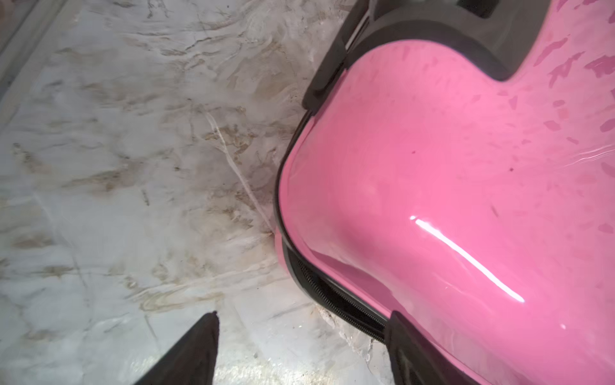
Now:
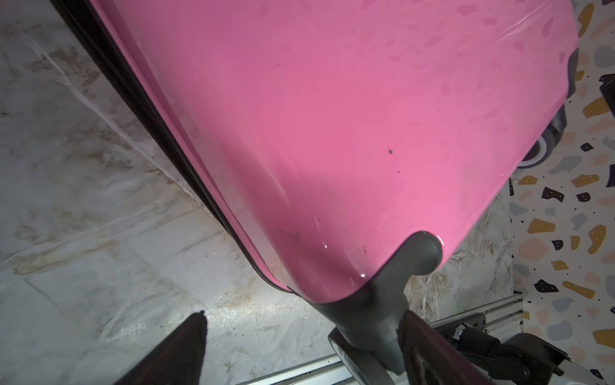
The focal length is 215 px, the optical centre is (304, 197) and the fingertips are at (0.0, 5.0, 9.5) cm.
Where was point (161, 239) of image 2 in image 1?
[259, 300]
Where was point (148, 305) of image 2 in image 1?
[233, 371]
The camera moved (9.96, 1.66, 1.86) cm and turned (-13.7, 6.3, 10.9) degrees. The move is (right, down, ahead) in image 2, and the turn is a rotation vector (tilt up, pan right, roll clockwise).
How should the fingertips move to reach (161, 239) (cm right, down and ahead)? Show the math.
Match in image 1: (259, 300)
Lens distortion: small
Corrected for the turn = (259, 300) rotated by (13.7, -6.3, -10.9) degrees = (253, 252)
Parallax in x = 253 - 161 = 92 px
Pixels from centre = 253 - 304 = -51 px
Depth = (focal length * move right - pixels from centre * move ahead) / parallax = (215 * 9.96 - (-51) * 1.86) / 92 = (2141.4 - (-94.86)) / 92 = 2236.26 / 92 = 24.3 cm
Right of the camera: about -16.1 cm
Down from the camera: about 4.3 cm
Offset = (right, down, depth) - fingertips = (-16.1, 4.3, 24.3) - (0.0, 5.0, 9.5) = (-16.1, -0.7, 14.8) cm
Between the fingers? no
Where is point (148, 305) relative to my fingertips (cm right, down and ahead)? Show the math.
Match in image 1: (233, 371)
Lens distortion: small
Corrected for the turn = (233, 371) rotated by (13.7, -6.3, -10.9) degrees = (245, 313)
Parallax in x = 245 - 148 = 97 px
Pixels from centre = 245 - 304 = -59 px
Depth = (focal length * move right - pixels from centre * move ahead) / parallax = (215 * 9.96 - (-59) * 1.86) / 97 = (2141.4 - (-109.74)) / 97 = 2251.14 / 97 = 23.2 cm
Right of the camera: about -16.8 cm
Down from the camera: about 10.8 cm
Offset = (right, down, depth) - fingertips = (-16.8, 10.8, 23.2) - (0.0, 5.0, 9.5) = (-16.8, 5.8, 13.7) cm
Between the fingers? no
